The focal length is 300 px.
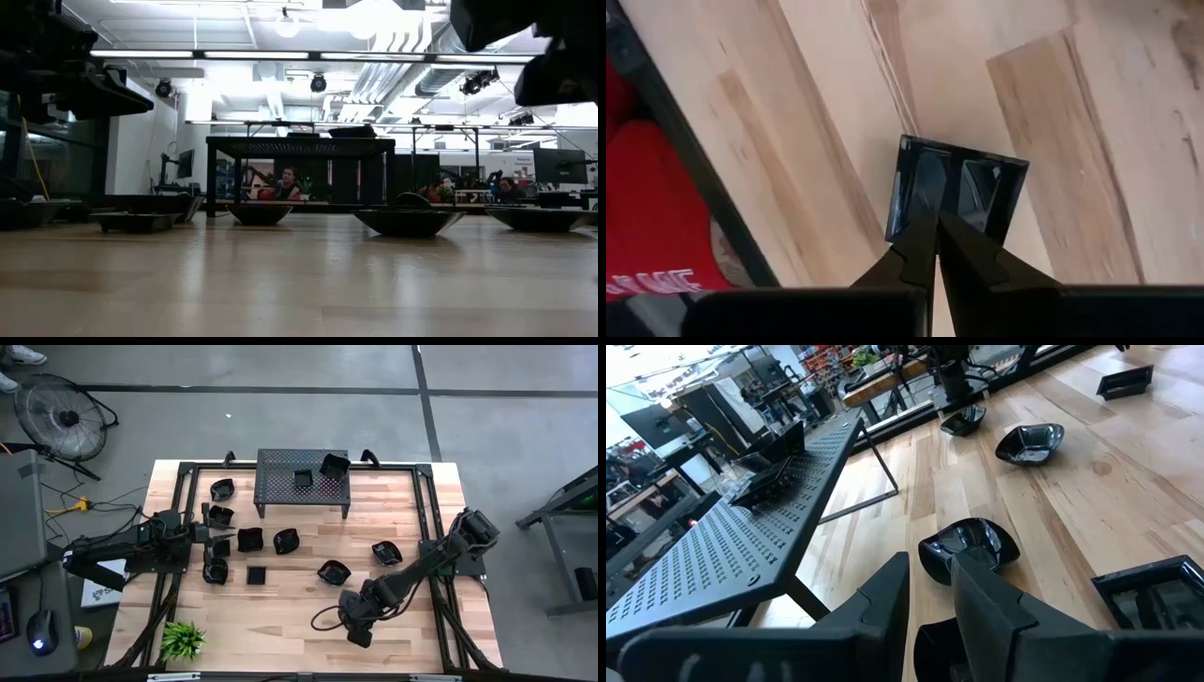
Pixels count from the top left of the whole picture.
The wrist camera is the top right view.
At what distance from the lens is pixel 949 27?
0.469 ft

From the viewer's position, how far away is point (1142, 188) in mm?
145

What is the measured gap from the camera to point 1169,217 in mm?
146

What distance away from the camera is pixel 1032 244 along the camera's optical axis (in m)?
0.166

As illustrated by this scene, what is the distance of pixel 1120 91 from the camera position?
135mm

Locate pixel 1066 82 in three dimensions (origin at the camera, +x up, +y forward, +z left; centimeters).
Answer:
(4.0, 13.8, -7.2)

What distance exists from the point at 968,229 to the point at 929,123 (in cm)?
8.3

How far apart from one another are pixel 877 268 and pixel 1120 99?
13.5 cm

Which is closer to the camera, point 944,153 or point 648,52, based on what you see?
point 944,153

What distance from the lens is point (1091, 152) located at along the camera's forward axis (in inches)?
5.72

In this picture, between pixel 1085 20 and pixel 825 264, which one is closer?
pixel 1085 20

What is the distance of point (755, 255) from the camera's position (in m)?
0.217

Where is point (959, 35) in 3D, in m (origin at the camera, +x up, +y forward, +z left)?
(0.063, 0.143, -0.023)

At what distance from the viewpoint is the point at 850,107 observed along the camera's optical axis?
0.167 m

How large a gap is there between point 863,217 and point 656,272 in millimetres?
386

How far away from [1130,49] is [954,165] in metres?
0.091

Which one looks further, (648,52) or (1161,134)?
(648,52)
